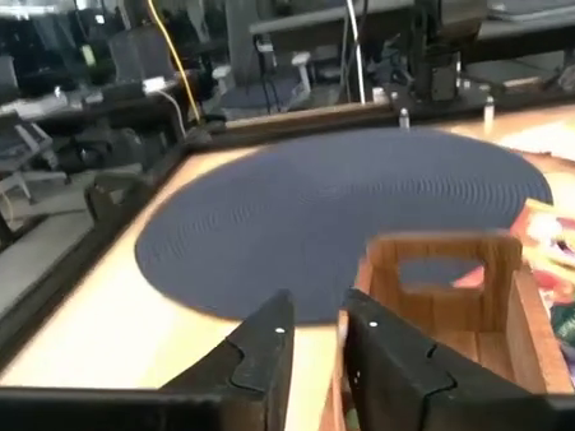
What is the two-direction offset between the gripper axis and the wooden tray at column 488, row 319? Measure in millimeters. Right 94 millimetres / down 56 millimetres
